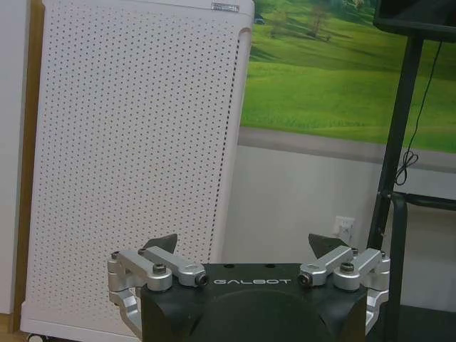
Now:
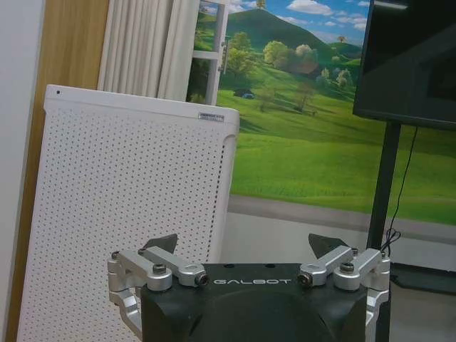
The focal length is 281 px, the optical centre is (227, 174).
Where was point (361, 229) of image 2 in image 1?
[375, 160]
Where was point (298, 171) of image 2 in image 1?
[311, 101]
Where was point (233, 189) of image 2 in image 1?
[243, 121]
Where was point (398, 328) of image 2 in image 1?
[410, 261]
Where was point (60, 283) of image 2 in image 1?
[68, 193]
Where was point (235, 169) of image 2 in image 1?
[245, 99]
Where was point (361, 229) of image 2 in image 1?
[375, 161]
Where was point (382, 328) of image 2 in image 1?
[398, 248]
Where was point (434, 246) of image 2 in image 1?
[451, 177]
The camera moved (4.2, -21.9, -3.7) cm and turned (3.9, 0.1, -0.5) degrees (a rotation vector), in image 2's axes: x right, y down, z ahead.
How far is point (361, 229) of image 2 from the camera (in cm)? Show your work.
In image 1: (375, 160)
Lens distortion: small
Without the rotation = (375, 160) rotated by (-3.9, -0.1, 0.5) degrees = (374, 180)
Disparity in y = 180 - 229 = -49 px
Pixels from centre = 180 - 174 = 6 px
Depth = (focal length · move down - pixels from centre · move ahead) / disparity = (281 · (-21.9) - 6 · (-3.7)) / (-49) = (-6153.9 - (-22.2)) / (-49) = -6131.7 / (-49) = 125.1 cm
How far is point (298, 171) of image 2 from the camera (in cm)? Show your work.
In image 1: (311, 101)
Lens distortion: small
Without the rotation = (311, 101) rotated by (-3.9, -0.1, 0.5) degrees = (310, 122)
Disparity in y = 122 - 171 = -49 px
Pixels from centre = 122 - 174 = -52 px
Depth = (focal length · move down - pixels from centre · move ahead) / disparity = (281 · (-21.9) - (-52) · (-3.7)) / (-49) = (-6153.9 - 192.4) / (-49) = -6346.3 / (-49) = 129.5 cm
